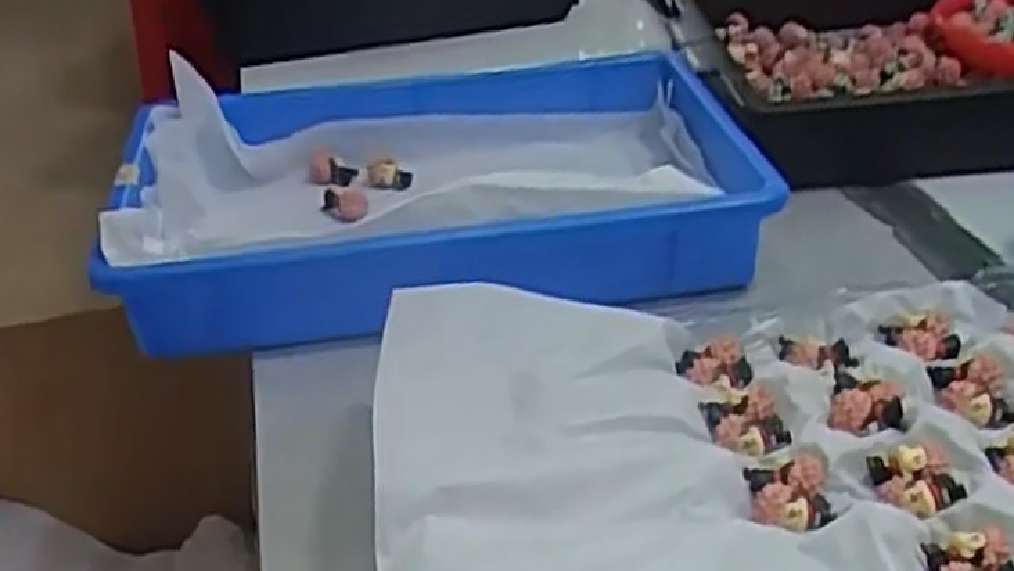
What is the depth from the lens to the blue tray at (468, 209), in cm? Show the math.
Opposite edges: (108, 204), (785, 204)
Actual size across the line of sight ≈ 41.2 cm
Size in pixels = 785 - 108 = 677 px
Focal length ≈ 1110 px
Depth = focal length × actual size / size in pixels = 1110 × 41.2 / 677 = 67.6 cm
